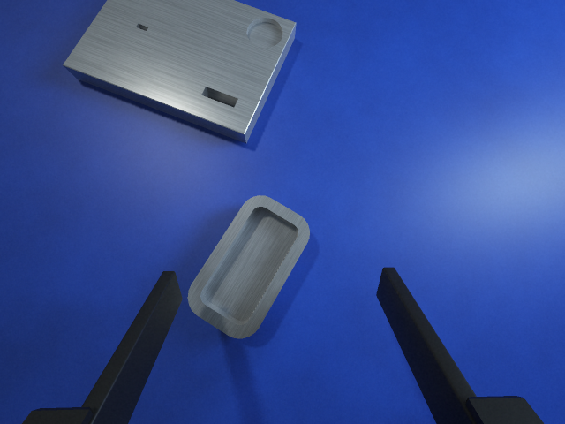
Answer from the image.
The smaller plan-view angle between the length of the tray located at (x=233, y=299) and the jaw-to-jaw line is 58°.
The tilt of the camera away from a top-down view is 12°.
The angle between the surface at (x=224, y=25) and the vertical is 90°.
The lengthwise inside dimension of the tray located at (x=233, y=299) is 3 in.
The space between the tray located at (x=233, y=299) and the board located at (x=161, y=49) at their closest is 2 in.
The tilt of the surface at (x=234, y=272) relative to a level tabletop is 0°.
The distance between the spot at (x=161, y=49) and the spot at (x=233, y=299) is 8 in.
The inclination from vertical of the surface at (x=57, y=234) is 90°.
